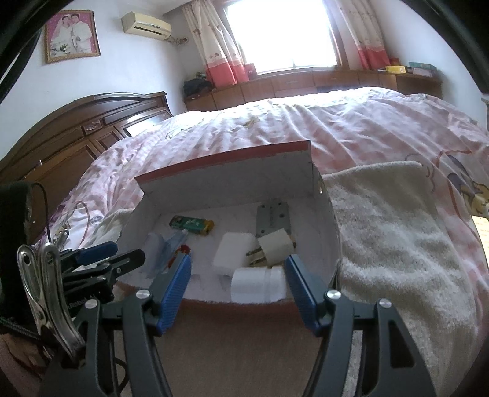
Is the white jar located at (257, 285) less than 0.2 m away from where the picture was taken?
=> Yes.
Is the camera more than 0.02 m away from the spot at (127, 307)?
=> Yes.
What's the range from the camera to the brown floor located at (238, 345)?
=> The camera is 0.144 m from the brown floor located at (238, 345).
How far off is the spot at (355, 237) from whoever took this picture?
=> It's about 0.185 m away.
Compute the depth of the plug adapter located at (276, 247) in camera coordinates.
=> That's 0.167 m.
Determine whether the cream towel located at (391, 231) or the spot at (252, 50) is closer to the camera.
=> That's the cream towel located at (391, 231).
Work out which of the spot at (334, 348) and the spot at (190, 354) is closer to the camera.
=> It looks like the spot at (334, 348) is nearer.
